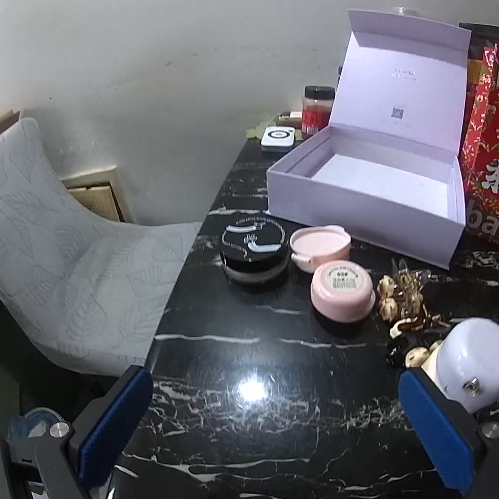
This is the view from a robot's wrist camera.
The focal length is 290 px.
1. Tell me the width of the pink jar located at (342,291) in the real world. Answer in meters. Number only.
0.050
2. The pink dish or the pink jar located at (342,291), farther from camera?
pink dish
3. I'm trying to tell which is farther from the camera, the black marble table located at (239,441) or the black jar located at (255,251).
black jar
